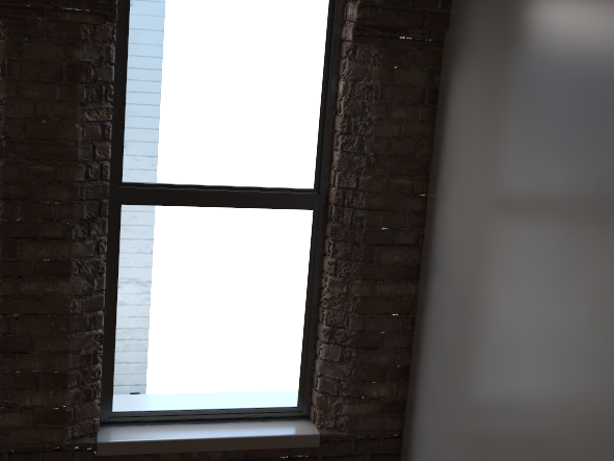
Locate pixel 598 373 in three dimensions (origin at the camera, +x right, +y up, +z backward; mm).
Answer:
(832, -405, -2623)

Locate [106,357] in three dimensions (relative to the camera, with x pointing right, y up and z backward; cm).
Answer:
(-85, -54, -397)

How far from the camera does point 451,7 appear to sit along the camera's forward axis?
147 inches

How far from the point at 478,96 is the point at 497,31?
0.87ft

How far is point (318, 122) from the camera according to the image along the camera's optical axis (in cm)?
397

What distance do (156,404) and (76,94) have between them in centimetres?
141

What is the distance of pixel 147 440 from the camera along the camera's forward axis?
393 cm

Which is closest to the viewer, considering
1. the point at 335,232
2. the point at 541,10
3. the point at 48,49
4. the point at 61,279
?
the point at 541,10

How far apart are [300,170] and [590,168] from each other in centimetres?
158

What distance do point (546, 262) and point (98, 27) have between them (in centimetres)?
189

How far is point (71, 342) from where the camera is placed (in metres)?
3.76

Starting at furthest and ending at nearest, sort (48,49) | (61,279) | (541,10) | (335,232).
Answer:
1. (335,232)
2. (61,279)
3. (48,49)
4. (541,10)

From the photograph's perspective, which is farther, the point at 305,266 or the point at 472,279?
the point at 305,266

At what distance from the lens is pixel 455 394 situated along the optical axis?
363 cm

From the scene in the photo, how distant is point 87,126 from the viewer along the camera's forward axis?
3.59 metres

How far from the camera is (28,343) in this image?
3717mm

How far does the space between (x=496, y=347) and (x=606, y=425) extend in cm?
73

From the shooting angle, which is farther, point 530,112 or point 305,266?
point 305,266

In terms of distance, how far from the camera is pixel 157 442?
3935 mm

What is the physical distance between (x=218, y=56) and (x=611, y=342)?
2.02 meters

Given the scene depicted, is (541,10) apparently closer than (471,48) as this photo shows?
Yes

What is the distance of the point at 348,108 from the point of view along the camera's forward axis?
384 cm

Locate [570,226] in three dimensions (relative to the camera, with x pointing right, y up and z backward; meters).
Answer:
(0.80, 0.01, -2.78)
